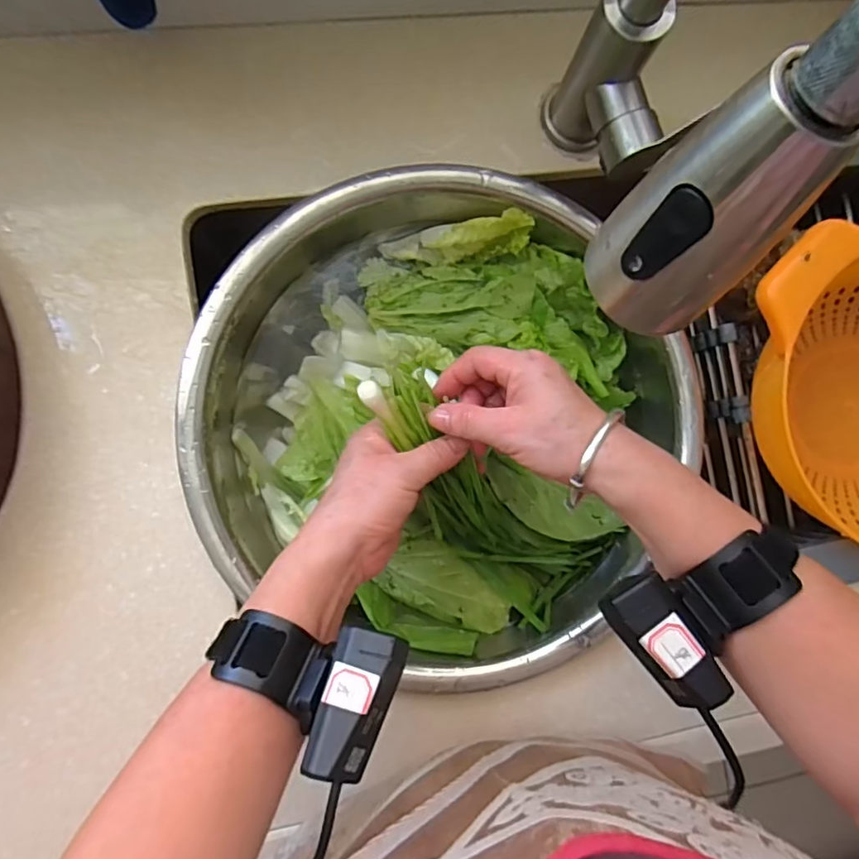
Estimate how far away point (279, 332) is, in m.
0.396
